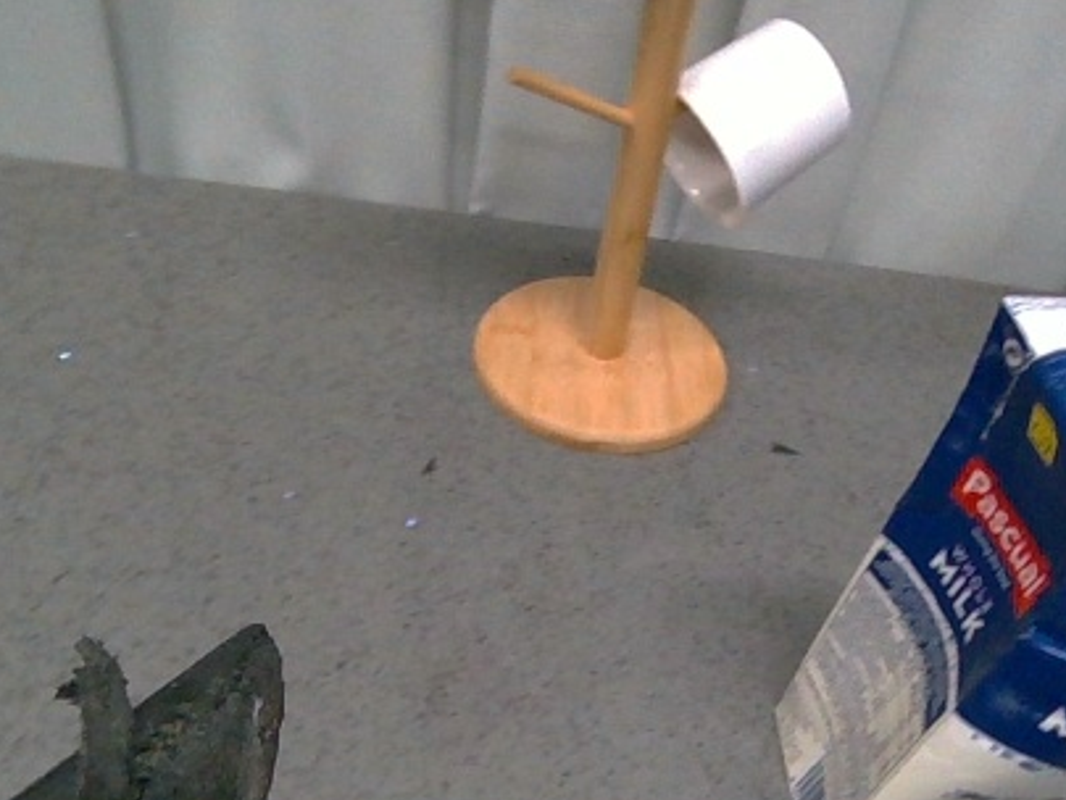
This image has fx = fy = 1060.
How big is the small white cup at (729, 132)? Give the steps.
True size ~ 9.0 cm
Edges: (675, 176), (827, 54)
Size in pixels = sqrt((827 - 675)**2 + (176 - 54)**2) = 195 px
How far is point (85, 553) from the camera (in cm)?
40.2
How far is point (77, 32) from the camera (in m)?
0.549
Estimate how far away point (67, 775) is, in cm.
7.6
